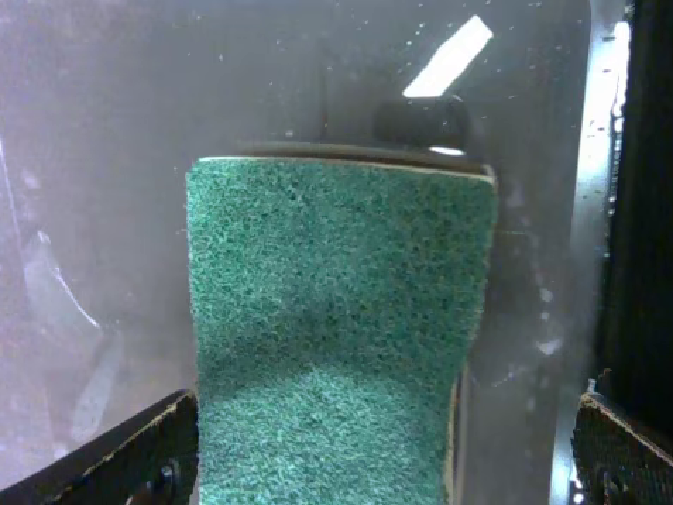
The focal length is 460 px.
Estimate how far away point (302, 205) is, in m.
0.080
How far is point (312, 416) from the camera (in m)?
0.089
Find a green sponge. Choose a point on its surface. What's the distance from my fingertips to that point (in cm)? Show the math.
Where the fingertips would meet: at (384, 417), depth ≈ 9.5 cm
Green sponge: at (340, 244), depth ≈ 8.1 cm
Ahead = object depth − fingertip depth = 8.1 − 9.5 = -1.4 cm
Right of the fingertips ≈ -0.8 cm
Down from the fingertips ≈ -3.6 cm
Straight-line distance = √(ahead² + right² + down²) = √((-1.4)² + (-0.8)² + (-3.6)²) = 3.9 cm
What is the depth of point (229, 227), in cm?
8.1
